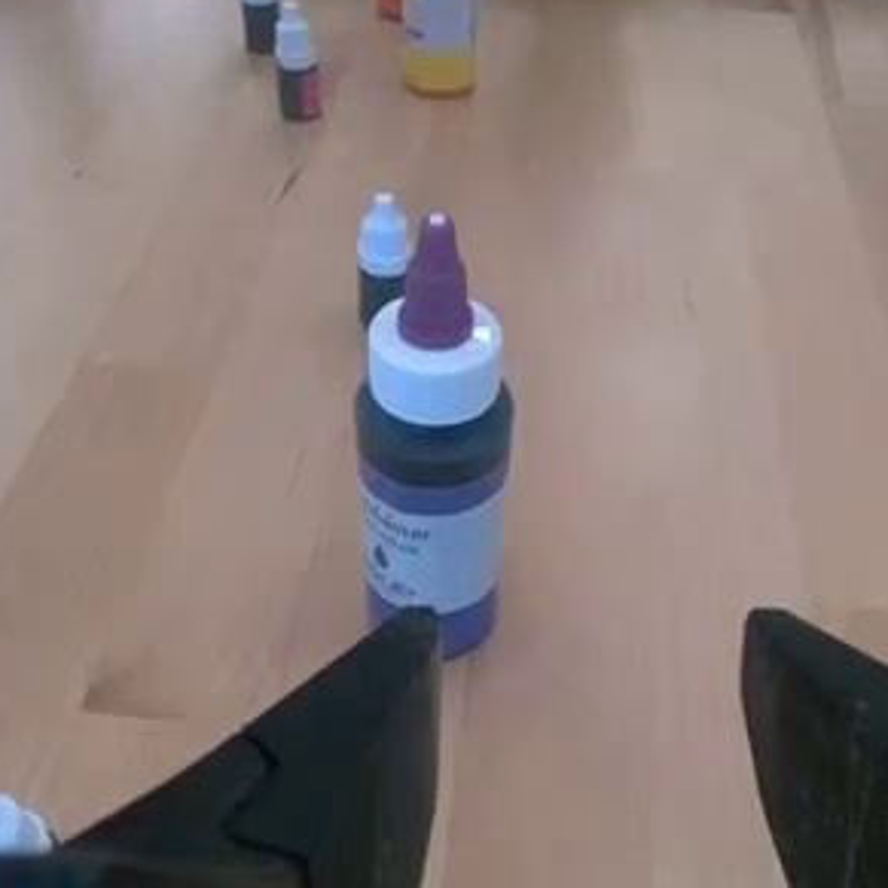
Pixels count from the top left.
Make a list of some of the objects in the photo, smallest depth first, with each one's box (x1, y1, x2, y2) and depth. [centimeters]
1. purple glue bottle: [354, 214, 513, 656], 19.7 cm
2. small dropper bottle: [357, 192, 409, 330], 32.5 cm
3. small dropper bottle: [275, 0, 320, 122], 42.2 cm

